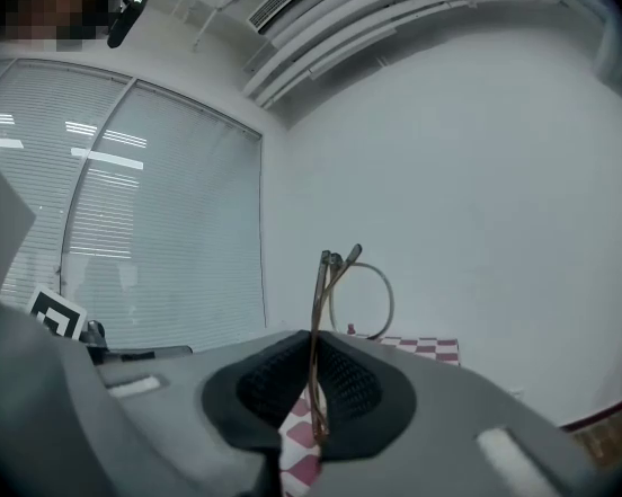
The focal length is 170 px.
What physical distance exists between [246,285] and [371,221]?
824 mm

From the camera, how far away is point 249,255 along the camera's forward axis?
103.6 cm

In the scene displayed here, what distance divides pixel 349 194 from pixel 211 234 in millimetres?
848

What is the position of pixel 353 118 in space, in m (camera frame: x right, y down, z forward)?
(0.296, -0.921, 1.016)

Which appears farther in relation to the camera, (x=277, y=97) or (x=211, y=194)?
(x=277, y=97)

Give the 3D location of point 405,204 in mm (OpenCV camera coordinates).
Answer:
(485, -227, 795)

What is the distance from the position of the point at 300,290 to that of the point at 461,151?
128.5 cm

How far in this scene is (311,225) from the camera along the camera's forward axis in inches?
46.82

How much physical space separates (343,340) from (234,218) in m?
1.053

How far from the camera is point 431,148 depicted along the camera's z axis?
702 millimetres

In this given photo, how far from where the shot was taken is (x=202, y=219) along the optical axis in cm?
84.3

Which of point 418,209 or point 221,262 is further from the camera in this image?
point 221,262

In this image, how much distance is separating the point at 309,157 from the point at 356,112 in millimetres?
491

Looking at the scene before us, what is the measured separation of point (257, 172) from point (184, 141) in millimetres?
538

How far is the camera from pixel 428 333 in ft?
2.200

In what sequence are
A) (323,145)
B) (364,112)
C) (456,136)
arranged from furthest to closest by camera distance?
(323,145)
(364,112)
(456,136)

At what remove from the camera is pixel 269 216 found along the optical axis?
118.5 cm

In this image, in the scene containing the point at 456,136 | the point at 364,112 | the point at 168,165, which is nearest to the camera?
the point at 456,136

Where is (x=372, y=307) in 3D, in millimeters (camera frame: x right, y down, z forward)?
(336, 323, 876)

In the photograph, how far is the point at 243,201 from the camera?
1062 millimetres

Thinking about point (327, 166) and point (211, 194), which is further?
point (327, 166)

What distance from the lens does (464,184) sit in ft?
1.984

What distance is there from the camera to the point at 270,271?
112.1 centimetres
